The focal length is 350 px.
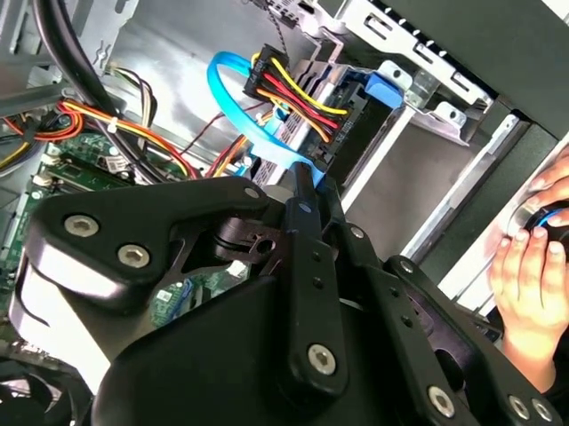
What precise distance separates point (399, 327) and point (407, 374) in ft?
0.04

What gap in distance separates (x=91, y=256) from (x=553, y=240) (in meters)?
0.42

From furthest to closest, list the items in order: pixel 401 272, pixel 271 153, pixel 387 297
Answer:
pixel 271 153 → pixel 401 272 → pixel 387 297

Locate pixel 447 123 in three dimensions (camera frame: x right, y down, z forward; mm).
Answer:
(81, -43, 173)

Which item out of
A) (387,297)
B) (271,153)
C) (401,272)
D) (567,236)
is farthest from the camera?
(567,236)

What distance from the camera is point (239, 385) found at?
0.06 m

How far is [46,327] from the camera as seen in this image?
0.07 meters

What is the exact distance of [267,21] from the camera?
0.28 meters

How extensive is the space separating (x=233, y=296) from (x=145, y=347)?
23 mm

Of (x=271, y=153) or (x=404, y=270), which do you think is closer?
(x=404, y=270)

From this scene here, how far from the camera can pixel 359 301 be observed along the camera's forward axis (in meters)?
0.10

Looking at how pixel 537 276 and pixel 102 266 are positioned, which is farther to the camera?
pixel 537 276

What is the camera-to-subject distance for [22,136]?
24.3cm

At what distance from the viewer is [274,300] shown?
83 mm

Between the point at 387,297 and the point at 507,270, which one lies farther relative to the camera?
the point at 507,270

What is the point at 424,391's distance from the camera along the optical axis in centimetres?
6.5

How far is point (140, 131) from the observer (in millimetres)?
212

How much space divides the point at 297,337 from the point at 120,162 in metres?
0.27

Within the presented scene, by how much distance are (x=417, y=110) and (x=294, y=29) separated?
0.532 feet

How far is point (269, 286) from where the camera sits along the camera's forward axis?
3.44 inches

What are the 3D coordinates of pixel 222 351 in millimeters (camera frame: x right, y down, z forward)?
(-11, 26, 66)

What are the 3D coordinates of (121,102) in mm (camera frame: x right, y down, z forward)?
(-136, -91, 293)

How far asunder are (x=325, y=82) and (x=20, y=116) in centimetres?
21.8
